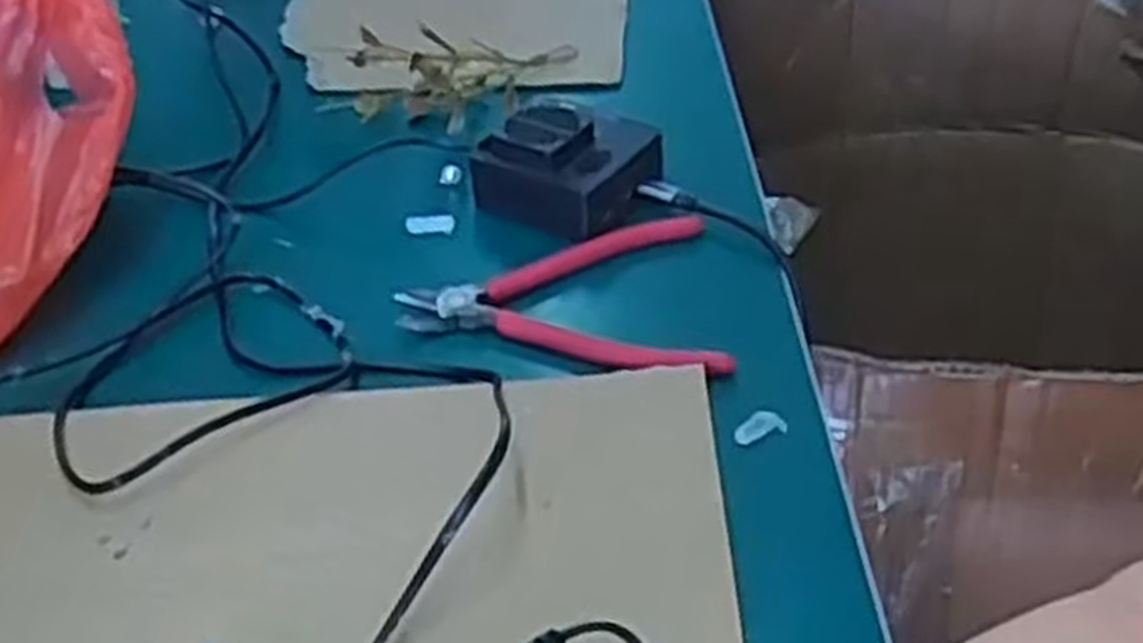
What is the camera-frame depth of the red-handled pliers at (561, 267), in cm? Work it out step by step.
Opposite edges: (394, 297), (706, 228)
Physical span parallel to the image plane ≈ 14.6 cm
Span in the image = √((706 − 394)² + (297 − 228)²) = 320 px
Focal length ≈ 1260 px
Distance = focal length × physical span / span in the image = 1260 × 14.6 / 320 = 57.5 cm
